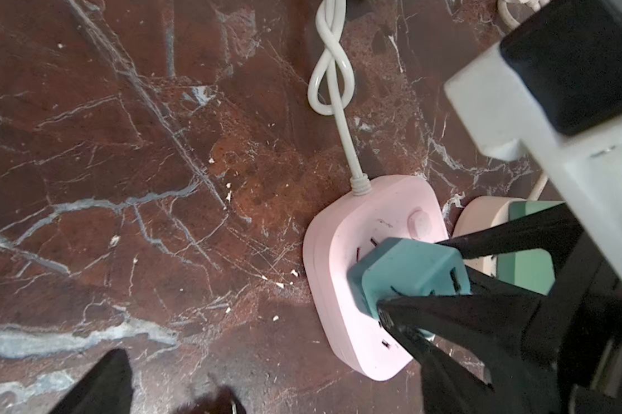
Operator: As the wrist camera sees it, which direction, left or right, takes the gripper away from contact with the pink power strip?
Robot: left
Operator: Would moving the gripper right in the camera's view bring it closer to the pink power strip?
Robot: yes
